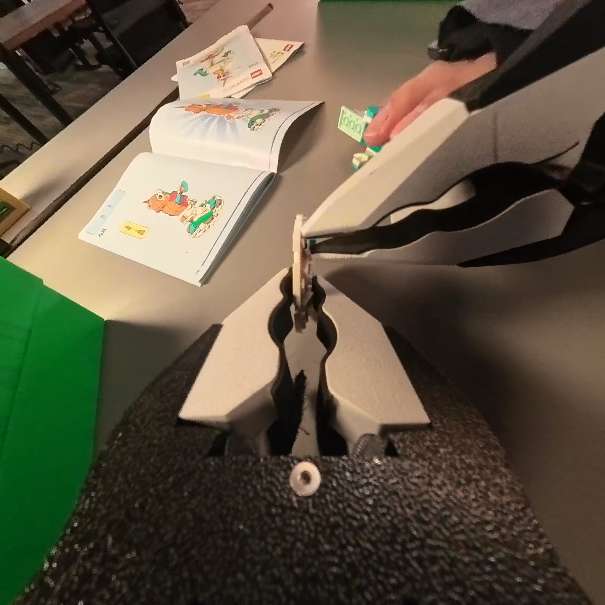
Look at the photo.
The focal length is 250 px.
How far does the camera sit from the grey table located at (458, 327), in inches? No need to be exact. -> Estimated at 6 inches.
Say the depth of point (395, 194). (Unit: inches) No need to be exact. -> Roughly 3 inches from the viewpoint.
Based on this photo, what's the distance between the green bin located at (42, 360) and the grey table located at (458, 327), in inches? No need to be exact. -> They're about 9 inches apart.
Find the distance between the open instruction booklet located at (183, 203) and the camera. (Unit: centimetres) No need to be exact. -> Around 24 centimetres.
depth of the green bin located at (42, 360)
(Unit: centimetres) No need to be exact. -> Maybe 14 centimetres.
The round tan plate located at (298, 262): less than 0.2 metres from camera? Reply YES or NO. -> YES
